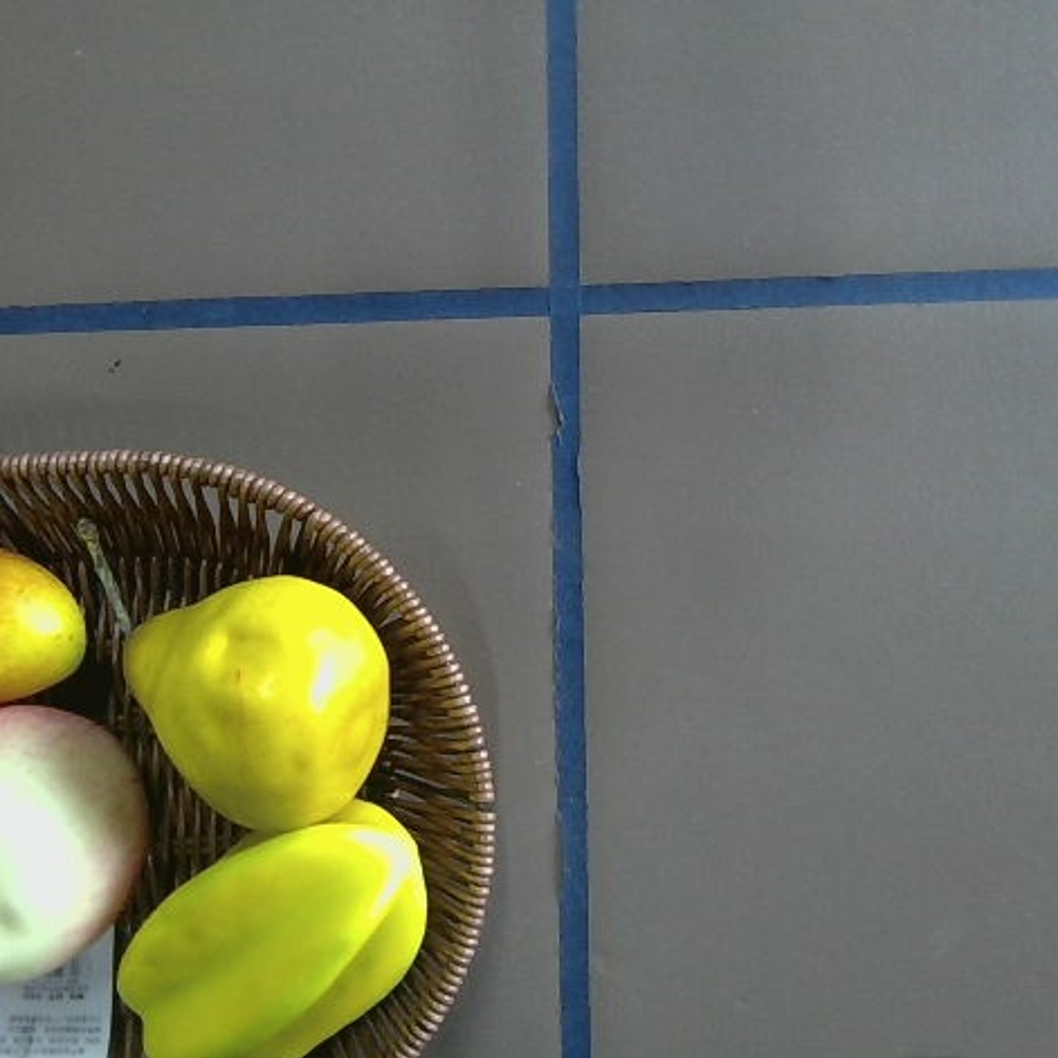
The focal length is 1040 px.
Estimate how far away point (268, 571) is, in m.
0.349
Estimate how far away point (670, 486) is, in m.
0.356
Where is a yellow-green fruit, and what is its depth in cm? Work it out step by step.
Position in the image: (259, 679)
Endpoints: (225, 590), (318, 819)
Size in pixels = √((318 - 225)² + (819 - 590)²) = 247 px
Real size ≈ 7.2 cm
Depth = focal length · real size / size in pixels = 1040 · 7.2 / 247 = 30.3 cm
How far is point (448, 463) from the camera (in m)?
0.361
